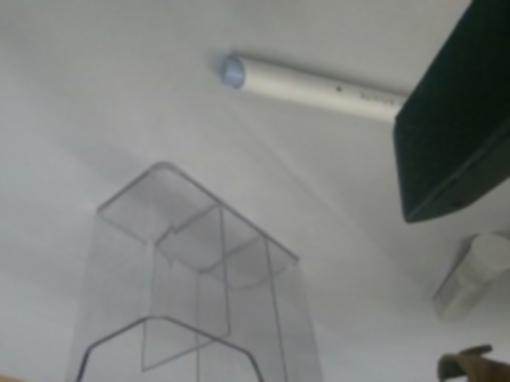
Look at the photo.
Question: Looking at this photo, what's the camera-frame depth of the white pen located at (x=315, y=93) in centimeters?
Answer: about 17.6 cm

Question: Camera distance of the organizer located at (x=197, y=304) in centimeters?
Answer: about 18.0 cm

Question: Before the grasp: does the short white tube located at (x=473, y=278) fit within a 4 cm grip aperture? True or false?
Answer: true

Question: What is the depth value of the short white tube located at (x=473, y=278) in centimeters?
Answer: about 28.5 cm

